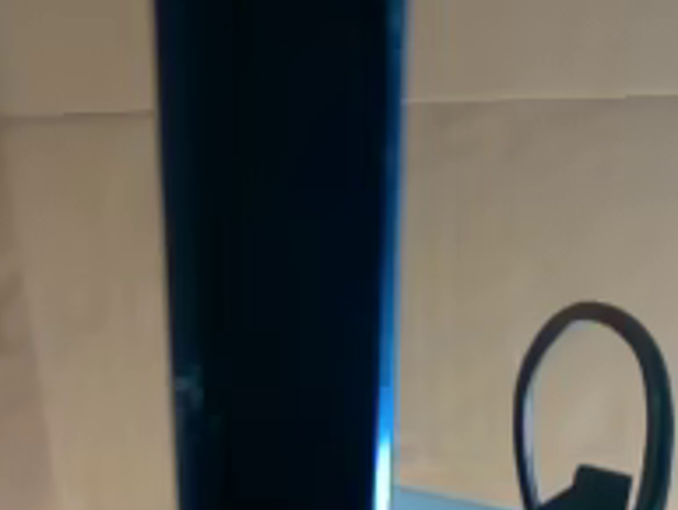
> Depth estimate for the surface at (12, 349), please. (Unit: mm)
926 mm, roughly.
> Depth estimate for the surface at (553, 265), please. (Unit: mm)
911 mm, roughly.
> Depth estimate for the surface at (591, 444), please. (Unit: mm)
950 mm, roughly.
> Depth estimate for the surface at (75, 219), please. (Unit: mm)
944 mm, roughly.
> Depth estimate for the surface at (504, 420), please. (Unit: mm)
959 mm, roughly.
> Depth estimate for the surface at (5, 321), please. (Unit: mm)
910 mm, roughly.
